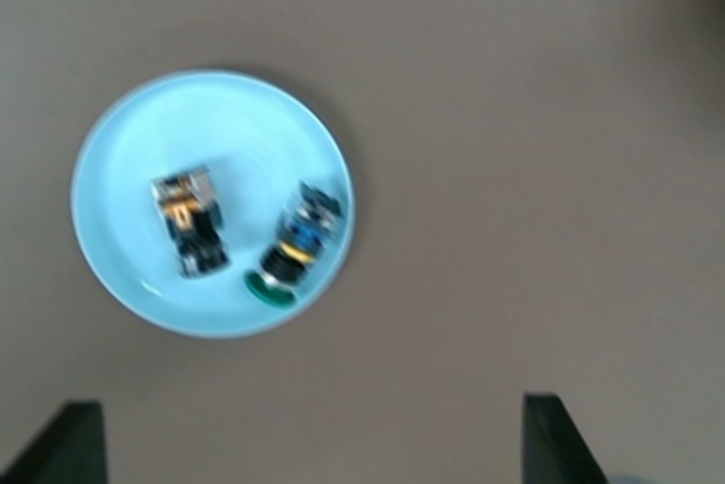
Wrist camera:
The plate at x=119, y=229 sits 48.9 cm from the camera.
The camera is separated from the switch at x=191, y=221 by 45.3 cm.
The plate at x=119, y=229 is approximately 18.7 cm in width.
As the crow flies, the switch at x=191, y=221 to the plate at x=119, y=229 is 6.9 cm.
